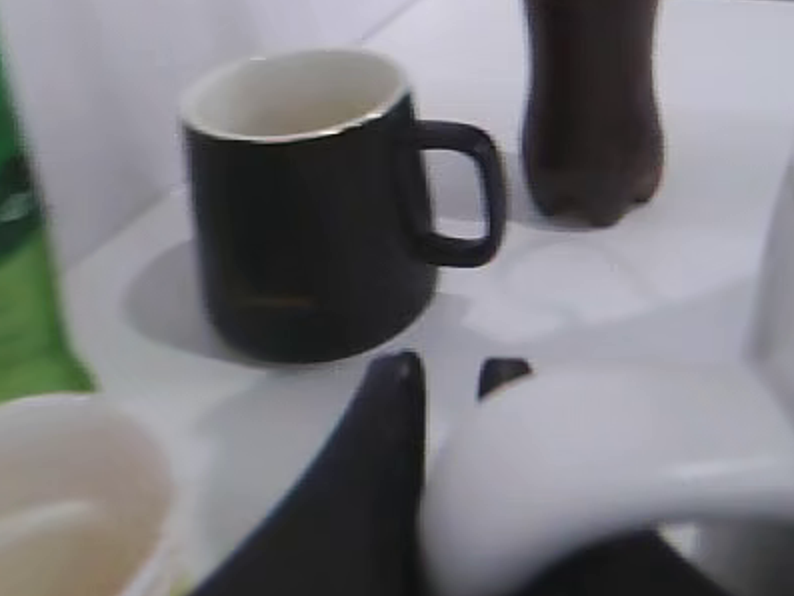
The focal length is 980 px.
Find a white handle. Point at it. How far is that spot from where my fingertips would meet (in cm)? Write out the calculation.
Where the fingertips would meet: at (448, 455), depth ~ 12.0 cm
White handle: at (627, 467), depth ~ 7.2 cm
Ahead = object depth - fingertip depth = 7.2 - 12.0 = -4.8 cm
Right of the fingertips ~ 1.2 cm
Down from the fingertips ~ -1.3 cm
Straight-line distance = sqrt(ahead**2 + right**2 + down**2) = sqrt((-4.8)**2 + 1.2**2 + (-1.3)**2) = 5.1 cm
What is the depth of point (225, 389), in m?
0.337
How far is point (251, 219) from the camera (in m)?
0.324
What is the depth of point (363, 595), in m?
0.070
